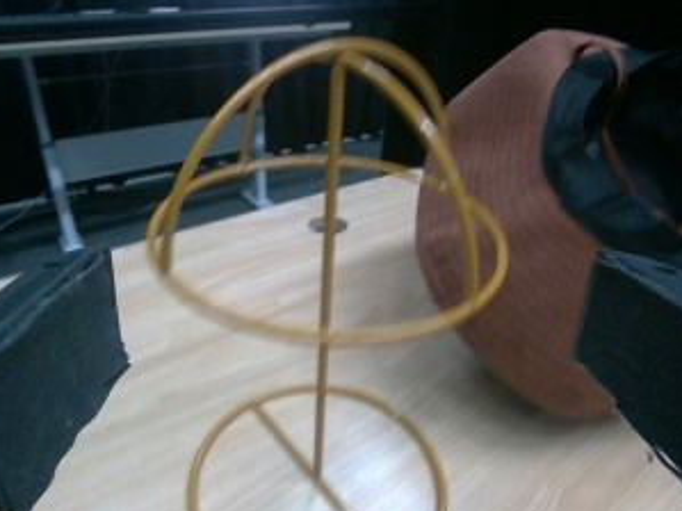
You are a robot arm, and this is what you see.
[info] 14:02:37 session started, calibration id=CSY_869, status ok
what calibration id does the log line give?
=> the calibration id is CSY_869.
Which is nearer in depth, the surface at (309, 204) or the table at (195, 414)?
=> The table at (195, 414).
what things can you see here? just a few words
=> gold wire stand, brown hat, tables, gripper jaws
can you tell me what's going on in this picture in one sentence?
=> a gold wire hat stand sits on a light wooden table next to a brown hat with a dark lining, with dark gripper jaws at both sides.
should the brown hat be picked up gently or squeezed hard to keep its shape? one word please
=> gently
Quick one: depth of the surface at (263, 391)? [millimeters]
=> About 378 mm.
does the surface at (156, 94) sit further than 3000 mm away from the lens
Return a boolean.
=> False
What's the 3D distance the surface at (263, 391) to the table at (195, 414)? [millimeters]
=> About 53 mm.
